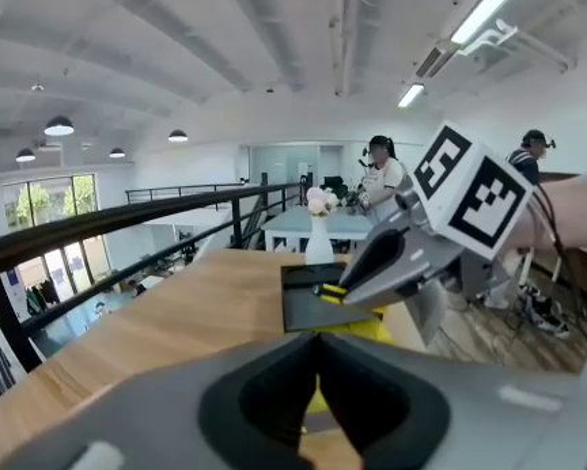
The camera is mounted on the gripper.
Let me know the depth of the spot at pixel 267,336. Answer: ~17.2 inches
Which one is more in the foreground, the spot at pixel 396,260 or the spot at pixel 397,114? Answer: the spot at pixel 396,260
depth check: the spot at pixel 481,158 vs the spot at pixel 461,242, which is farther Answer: the spot at pixel 461,242
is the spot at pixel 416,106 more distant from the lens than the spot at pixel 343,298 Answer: yes
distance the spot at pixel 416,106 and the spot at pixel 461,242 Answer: ~249.8 inches
